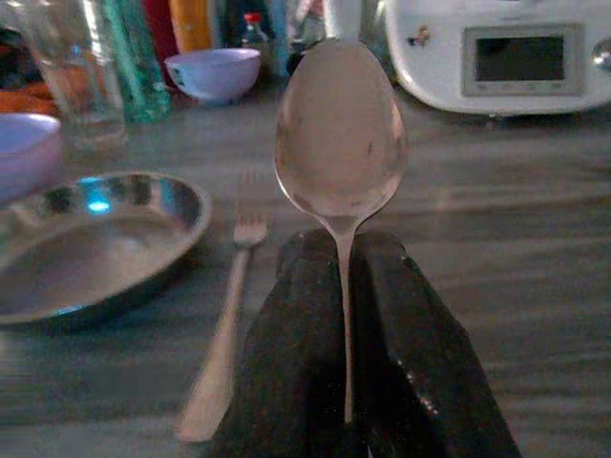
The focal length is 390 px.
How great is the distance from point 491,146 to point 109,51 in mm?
406

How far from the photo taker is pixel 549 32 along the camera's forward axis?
390 millimetres

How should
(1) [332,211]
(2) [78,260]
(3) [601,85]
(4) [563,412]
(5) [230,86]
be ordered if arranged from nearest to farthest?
(1) [332,211], (4) [563,412], (2) [78,260], (3) [601,85], (5) [230,86]

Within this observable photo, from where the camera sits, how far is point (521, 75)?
1.292 feet

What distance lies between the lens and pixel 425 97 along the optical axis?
1.375 feet

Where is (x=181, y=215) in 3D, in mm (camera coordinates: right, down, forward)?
(-80, -6, 250)

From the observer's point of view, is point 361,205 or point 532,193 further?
point 532,193

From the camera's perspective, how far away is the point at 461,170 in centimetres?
31.4

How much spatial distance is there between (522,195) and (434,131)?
0.453ft

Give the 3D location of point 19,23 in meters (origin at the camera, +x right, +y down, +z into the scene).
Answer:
(-0.278, -0.197, 0.377)

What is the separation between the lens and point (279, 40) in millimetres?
627

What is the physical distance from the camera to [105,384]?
0.165 m

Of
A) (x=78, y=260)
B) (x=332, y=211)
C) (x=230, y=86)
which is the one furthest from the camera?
(x=230, y=86)

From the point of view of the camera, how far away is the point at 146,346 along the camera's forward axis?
180 mm

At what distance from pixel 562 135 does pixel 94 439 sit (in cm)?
41.7

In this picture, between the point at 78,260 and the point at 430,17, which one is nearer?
the point at 78,260

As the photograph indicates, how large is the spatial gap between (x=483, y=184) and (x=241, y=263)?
192 millimetres

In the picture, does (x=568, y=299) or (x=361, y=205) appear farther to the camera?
(x=568, y=299)

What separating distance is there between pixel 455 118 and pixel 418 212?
0.202 metres

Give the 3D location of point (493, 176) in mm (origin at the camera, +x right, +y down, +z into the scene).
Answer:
(147, -37, 300)

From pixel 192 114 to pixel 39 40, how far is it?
16.8 cm

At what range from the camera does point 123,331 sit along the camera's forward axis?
0.189m

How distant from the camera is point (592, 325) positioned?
17.0cm
